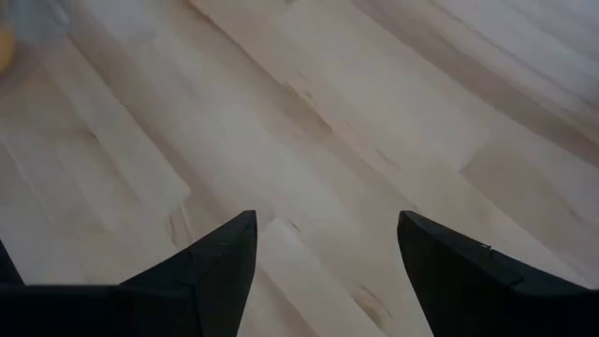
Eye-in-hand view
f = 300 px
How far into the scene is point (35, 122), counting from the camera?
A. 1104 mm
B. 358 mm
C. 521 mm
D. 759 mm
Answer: B
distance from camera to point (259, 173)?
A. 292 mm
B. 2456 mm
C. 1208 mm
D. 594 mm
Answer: A
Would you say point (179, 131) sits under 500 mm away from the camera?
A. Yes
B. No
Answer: A
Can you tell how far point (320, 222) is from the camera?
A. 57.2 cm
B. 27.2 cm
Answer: B
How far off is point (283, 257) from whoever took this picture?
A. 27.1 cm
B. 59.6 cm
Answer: A
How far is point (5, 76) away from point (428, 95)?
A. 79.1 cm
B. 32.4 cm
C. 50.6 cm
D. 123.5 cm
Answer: C
